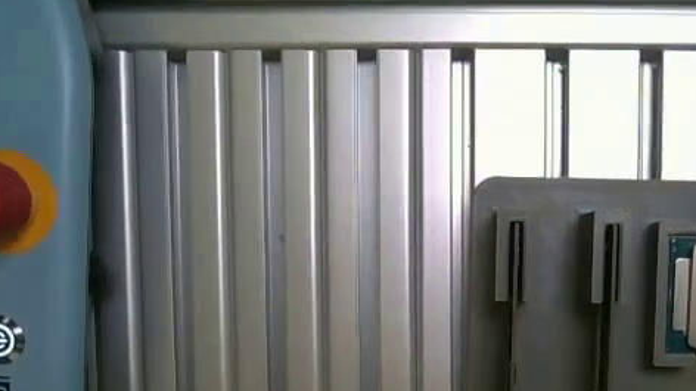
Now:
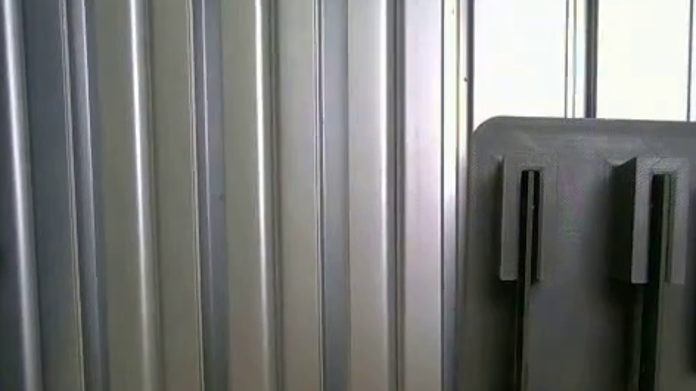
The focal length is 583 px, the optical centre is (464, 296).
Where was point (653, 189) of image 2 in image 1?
[606, 235]
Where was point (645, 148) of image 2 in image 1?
[603, 200]
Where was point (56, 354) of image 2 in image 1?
[154, 358]
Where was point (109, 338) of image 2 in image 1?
[195, 345]
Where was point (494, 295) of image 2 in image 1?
[490, 314]
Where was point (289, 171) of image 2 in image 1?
[334, 217]
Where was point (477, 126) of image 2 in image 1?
[477, 183]
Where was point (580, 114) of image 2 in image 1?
[555, 173]
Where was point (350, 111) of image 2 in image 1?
[380, 171]
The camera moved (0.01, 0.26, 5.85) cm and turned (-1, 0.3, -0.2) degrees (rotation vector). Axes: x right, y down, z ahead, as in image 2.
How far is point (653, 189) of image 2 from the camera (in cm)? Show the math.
In image 1: (606, 235)
Lens distortion: small
Without the rotation = (606, 235) rotated by (1, -0.3, 0.2) degrees = (603, 225)
Parallax in x = 603 - 653 = -50 px
Pixels from centre = 603 - 464 = 139 px
Depth = (focal length · move right - pixels from centre · move ahead) / parallax = (583 · 0.01 - 139 · 5.85) / (-50) = (5.83 - 813.15) / (-50) = -807.32 / (-50) = 16.1 cm
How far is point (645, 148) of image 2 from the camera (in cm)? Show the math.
In image 1: (603, 200)
Lens distortion: small
Without the rotation = (603, 200) rotated by (1, -0.3, 0.2) degrees = (601, 190)
Parallax in x = 601 - 645 = -44 px
Pixels from centre = 601 - 464 = 137 px
Depth = (focal length · move right - pixels from centre · move ahead) / parallax = (583 · 0.01 - 137 · 5.85) / (-44) = (5.83 - 801.45) / (-44) = -795.62 / (-44) = 18.1 cm
